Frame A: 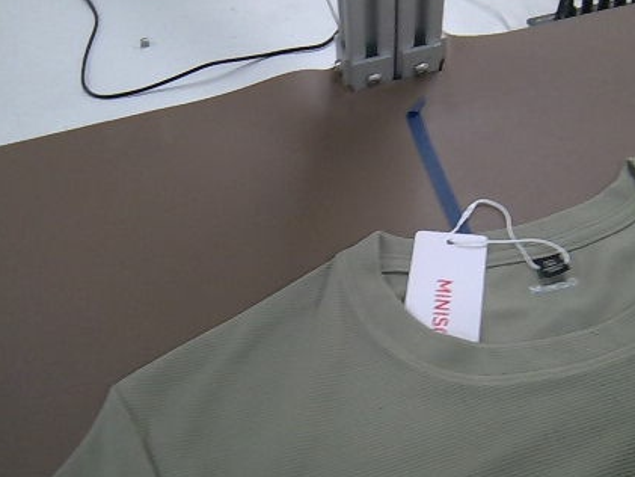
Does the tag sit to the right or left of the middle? right
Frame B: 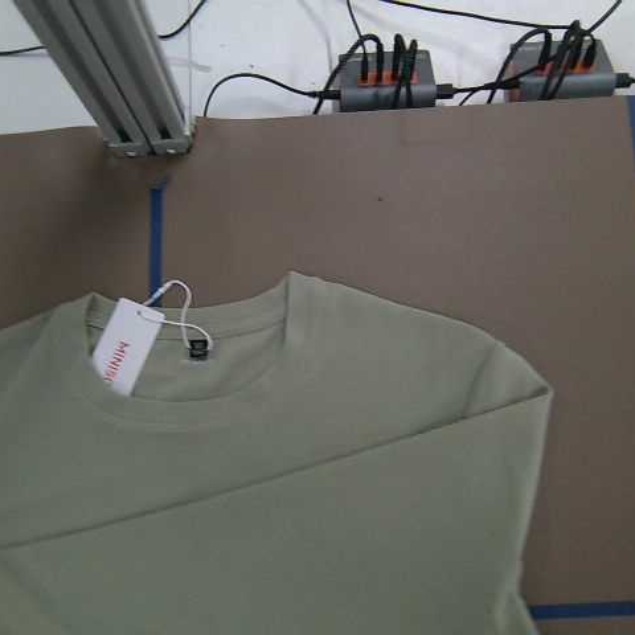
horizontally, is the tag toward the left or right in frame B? left
